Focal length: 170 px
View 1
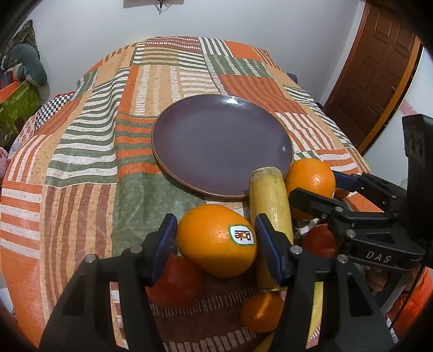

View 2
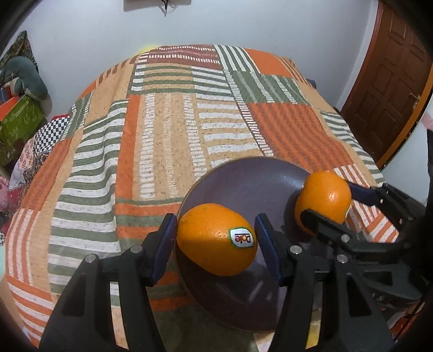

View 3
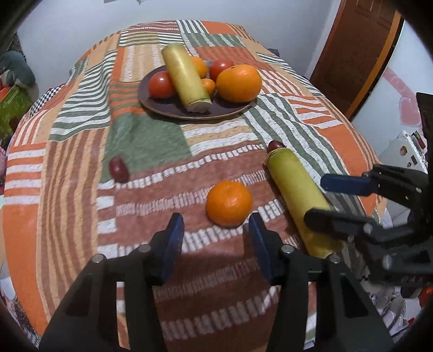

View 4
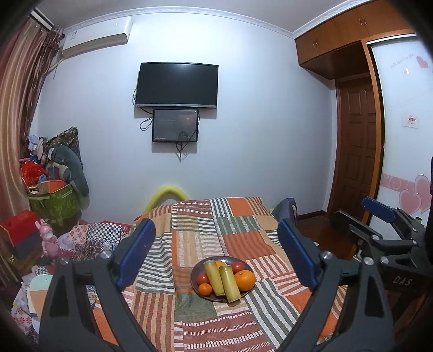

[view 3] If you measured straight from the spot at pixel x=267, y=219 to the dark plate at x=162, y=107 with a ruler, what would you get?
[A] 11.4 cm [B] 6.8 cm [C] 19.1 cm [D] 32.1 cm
[C] 19.1 cm
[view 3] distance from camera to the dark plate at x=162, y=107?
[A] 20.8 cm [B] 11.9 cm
[A] 20.8 cm
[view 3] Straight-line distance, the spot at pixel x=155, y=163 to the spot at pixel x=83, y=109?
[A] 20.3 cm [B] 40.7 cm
[A] 20.3 cm
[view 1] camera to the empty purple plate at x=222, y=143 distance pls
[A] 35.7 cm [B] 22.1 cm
[B] 22.1 cm
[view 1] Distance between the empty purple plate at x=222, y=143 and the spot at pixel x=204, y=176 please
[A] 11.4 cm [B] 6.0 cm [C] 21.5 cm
[B] 6.0 cm
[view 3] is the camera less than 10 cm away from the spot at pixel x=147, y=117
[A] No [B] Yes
[A] No
